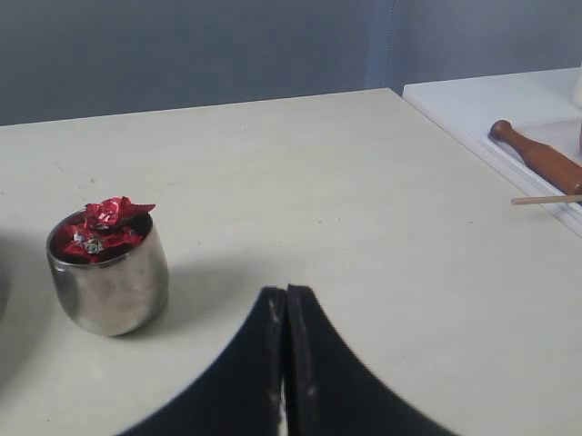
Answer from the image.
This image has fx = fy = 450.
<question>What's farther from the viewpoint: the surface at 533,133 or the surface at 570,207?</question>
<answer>The surface at 533,133</answer>
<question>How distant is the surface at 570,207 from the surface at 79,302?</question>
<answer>About 44.0 centimetres</answer>
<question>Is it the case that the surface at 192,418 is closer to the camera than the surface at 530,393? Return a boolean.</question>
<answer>True</answer>
